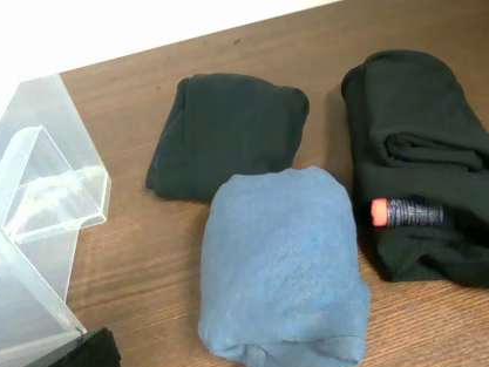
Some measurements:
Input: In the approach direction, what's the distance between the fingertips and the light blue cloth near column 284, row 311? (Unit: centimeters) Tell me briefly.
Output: 7.4 cm.
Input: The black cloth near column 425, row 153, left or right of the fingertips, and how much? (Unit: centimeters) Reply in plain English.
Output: 8.5 cm right to line up with the black cloth near column 425, row 153.
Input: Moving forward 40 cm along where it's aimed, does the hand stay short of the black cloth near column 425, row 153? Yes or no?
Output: no
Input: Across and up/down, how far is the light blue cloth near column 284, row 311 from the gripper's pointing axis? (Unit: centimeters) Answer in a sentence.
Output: To center the light blue cloth near column 284, row 311 on the tool axis, the gripper moves 0.7 cm left and 4.9 cm down.
